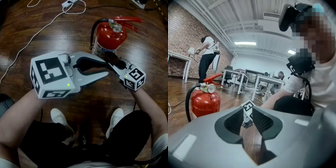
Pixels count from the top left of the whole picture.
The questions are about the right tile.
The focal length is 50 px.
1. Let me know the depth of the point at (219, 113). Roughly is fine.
7 cm
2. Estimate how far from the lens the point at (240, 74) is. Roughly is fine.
126 cm
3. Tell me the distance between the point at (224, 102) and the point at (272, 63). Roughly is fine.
304 cm
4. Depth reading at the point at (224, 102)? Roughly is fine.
70 cm
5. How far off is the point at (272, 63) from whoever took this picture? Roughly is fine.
274 cm
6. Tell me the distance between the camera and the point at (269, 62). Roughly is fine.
277 cm
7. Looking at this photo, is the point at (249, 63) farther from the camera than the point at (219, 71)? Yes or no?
Yes
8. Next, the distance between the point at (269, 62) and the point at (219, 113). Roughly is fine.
322 cm
